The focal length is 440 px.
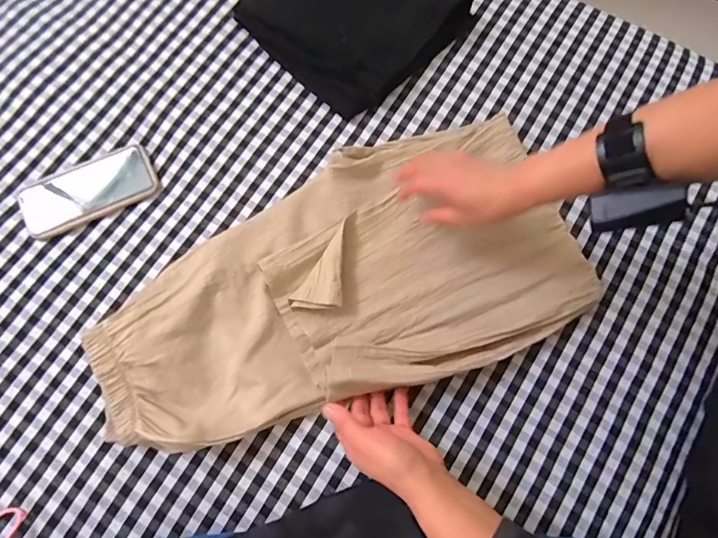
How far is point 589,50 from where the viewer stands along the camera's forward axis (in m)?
0.629

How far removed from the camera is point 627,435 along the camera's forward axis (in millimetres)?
505

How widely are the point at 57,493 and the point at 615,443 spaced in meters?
0.644

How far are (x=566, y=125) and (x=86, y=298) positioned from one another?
0.675m

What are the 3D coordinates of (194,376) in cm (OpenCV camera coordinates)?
(-18.9, 12.5, 51.7)

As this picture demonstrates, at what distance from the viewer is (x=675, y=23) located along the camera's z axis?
1787 millimetres

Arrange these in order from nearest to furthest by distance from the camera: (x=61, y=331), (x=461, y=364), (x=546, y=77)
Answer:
(x=461, y=364)
(x=61, y=331)
(x=546, y=77)

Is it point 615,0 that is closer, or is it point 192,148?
point 192,148

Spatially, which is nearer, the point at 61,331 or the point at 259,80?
the point at 61,331

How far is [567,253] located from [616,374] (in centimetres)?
15.7

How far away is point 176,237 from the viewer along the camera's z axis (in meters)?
0.578

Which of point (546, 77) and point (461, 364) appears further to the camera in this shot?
point (546, 77)

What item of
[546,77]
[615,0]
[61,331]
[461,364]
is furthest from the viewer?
[615,0]

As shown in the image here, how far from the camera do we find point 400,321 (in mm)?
534

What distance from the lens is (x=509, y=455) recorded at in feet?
1.654

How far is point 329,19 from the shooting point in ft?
1.918

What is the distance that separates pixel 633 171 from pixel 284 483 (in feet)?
1.569

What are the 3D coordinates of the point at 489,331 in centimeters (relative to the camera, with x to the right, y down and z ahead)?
(15.4, 7.4, 51.1)

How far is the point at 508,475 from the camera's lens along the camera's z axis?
0.500 m

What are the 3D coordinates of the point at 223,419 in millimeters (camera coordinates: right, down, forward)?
(-148, 165, 489)

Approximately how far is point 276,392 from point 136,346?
6.57 inches

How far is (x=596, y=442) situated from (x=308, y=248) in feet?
1.354

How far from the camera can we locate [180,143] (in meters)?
0.610
